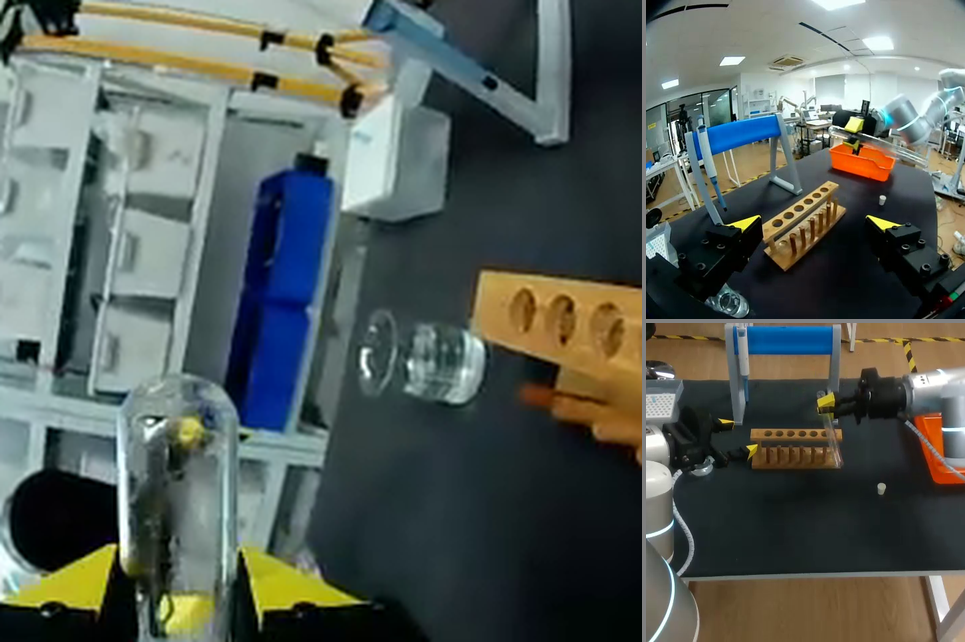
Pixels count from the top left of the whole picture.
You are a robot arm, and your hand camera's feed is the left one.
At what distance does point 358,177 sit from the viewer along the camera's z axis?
0.596 meters

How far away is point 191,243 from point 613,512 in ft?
5.265

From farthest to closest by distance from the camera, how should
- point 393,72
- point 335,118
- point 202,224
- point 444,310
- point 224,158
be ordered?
point 224,158 → point 335,118 → point 202,224 → point 393,72 → point 444,310

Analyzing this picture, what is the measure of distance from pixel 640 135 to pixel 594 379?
0.143m

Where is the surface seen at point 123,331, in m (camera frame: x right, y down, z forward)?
(-0.610, 0.028, 1.709)

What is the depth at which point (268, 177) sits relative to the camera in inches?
84.57

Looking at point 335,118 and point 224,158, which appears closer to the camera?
point 335,118

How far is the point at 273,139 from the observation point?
232.0 cm

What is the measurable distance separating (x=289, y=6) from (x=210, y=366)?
161.2cm

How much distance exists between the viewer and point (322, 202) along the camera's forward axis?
1789 mm

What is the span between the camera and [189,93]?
79.71 inches

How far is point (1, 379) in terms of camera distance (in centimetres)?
179.5

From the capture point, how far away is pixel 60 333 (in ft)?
6.026

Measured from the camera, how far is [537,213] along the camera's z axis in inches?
15.42

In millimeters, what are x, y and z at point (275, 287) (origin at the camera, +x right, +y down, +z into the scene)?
(-138, -106, 1779)

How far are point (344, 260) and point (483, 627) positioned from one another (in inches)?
76.69

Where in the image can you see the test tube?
[177,452]

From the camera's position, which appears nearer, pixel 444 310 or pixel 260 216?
pixel 444 310
